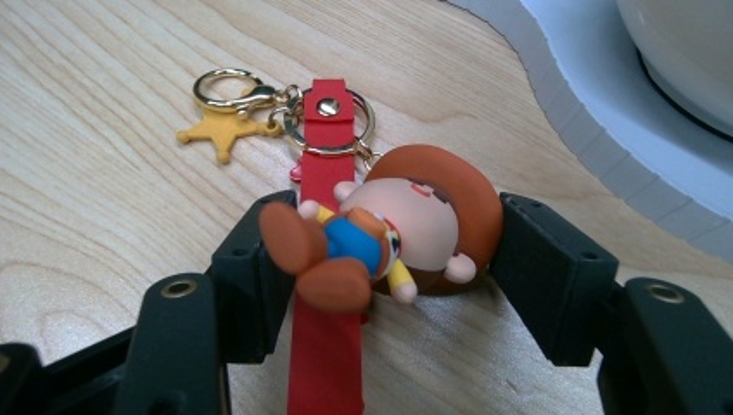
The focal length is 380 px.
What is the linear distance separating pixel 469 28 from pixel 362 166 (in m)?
0.09

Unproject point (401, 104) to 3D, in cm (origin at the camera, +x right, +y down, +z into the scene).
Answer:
(1.3, -3.7, 13.4)

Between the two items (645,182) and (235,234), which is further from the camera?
(645,182)

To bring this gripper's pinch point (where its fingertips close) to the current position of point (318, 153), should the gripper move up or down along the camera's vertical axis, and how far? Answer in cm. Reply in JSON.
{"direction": "up", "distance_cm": 2.1}

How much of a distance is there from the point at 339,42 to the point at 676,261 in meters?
0.14

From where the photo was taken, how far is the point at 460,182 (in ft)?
0.28

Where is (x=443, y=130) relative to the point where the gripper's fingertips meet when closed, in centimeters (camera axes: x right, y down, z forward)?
(1.8, -3.3, 1.7)

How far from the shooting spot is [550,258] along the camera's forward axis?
0.07 meters

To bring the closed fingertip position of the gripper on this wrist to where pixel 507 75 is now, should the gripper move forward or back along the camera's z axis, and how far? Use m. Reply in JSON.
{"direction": "forward", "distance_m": 0.030}

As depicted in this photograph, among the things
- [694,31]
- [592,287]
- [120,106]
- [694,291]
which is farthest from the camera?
[120,106]

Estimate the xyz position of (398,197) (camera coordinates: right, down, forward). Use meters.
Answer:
(0.007, -0.002, 0.076)

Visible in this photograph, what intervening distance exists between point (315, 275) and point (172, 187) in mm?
79

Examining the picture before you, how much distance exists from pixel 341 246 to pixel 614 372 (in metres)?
0.05

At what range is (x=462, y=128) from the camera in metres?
0.13

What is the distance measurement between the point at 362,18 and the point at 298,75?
0.04 m

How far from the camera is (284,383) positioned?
9.3cm

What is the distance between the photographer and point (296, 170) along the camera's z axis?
0.349 feet

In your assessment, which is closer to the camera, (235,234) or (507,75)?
(235,234)

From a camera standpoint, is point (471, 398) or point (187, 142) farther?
point (187, 142)

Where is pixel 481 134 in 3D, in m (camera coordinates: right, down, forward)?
(0.040, -0.025, 0.129)

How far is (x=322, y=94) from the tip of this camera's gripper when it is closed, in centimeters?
5.0

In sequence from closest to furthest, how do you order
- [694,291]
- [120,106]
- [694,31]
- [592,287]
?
[592,287], [694,31], [694,291], [120,106]

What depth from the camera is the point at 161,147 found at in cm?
12.3

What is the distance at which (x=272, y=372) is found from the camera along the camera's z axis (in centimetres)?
9.5

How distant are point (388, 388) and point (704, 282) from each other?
96 millimetres

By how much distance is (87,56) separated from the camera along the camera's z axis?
0.14 meters

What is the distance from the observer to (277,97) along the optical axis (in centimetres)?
13.1
